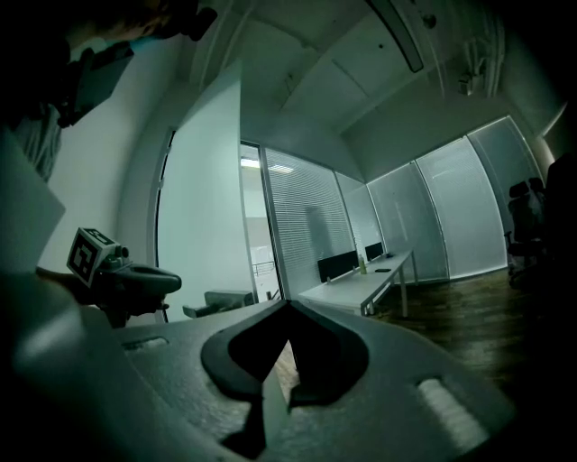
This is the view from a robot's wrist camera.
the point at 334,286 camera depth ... 4 ft
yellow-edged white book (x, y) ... can't see any yellow-edged white book
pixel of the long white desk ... 361,284
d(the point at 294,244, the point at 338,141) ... 9 ft
